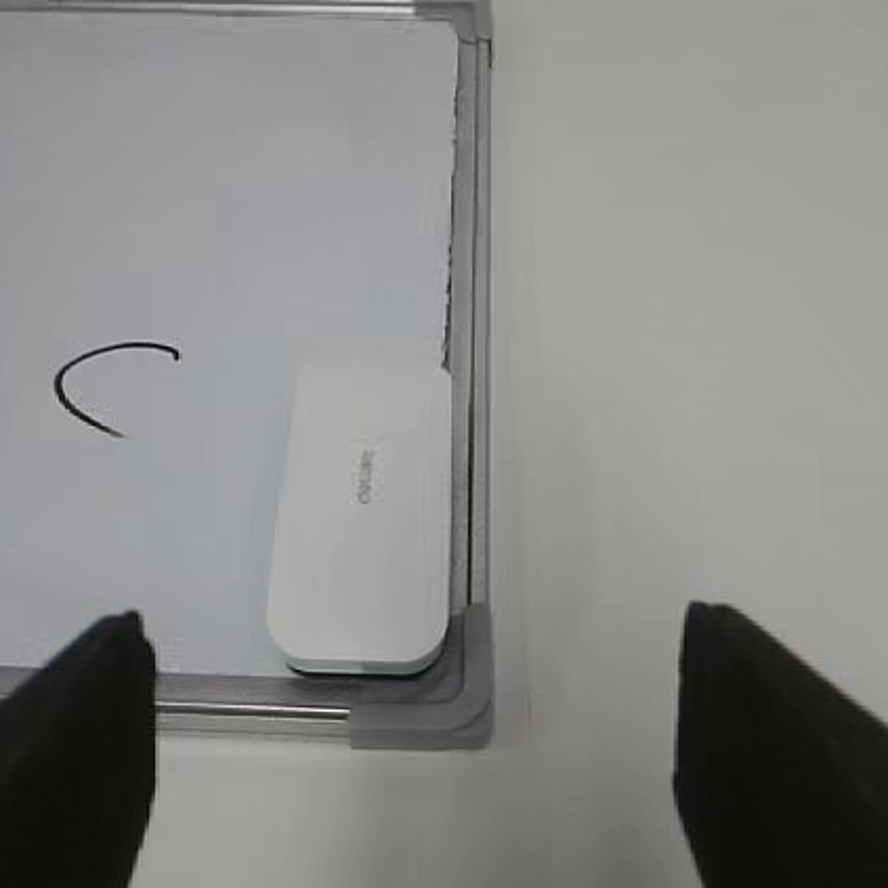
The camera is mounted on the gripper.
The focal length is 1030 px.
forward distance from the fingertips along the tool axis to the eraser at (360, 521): 9.5 inches
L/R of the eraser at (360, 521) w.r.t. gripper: left
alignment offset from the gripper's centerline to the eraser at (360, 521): left 0.6 inches, down 4.1 inches
